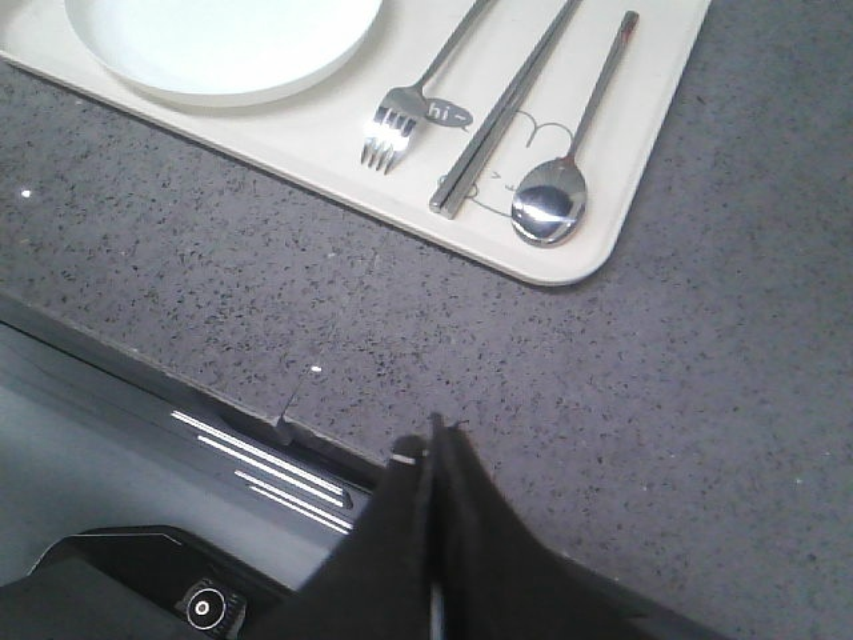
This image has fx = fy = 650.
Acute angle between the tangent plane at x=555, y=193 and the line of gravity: 72°
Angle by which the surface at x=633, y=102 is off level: 1°
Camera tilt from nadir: 24°
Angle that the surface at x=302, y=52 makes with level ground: 1°
